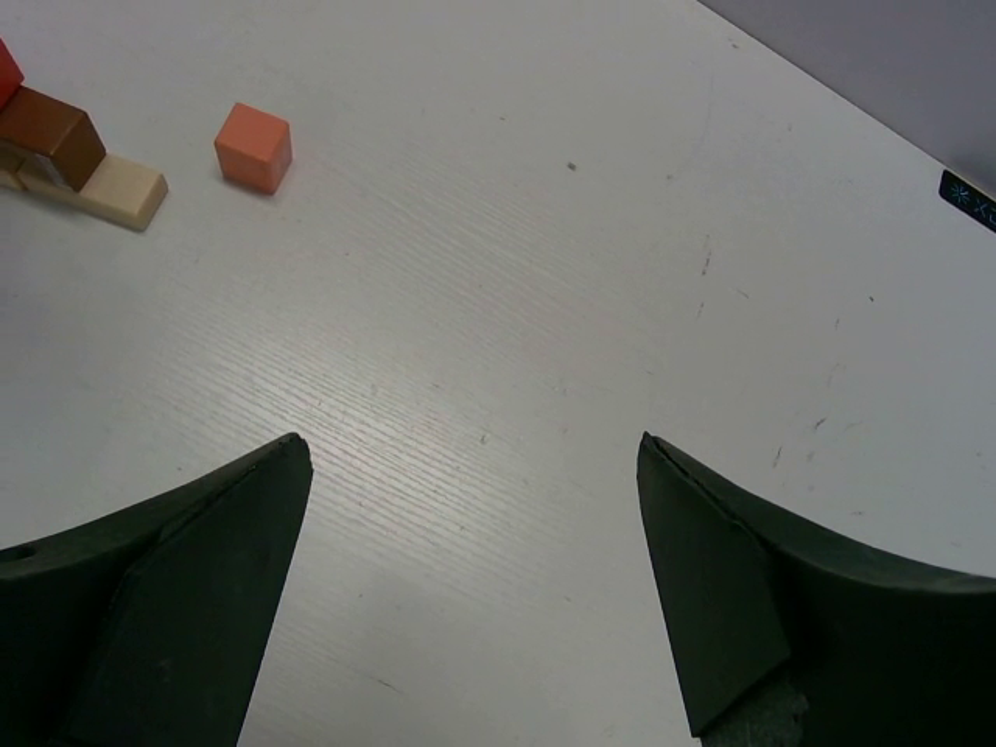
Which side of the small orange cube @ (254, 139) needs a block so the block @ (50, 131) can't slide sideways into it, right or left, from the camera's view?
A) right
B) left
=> B
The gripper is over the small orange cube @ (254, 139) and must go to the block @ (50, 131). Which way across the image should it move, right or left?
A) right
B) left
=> B
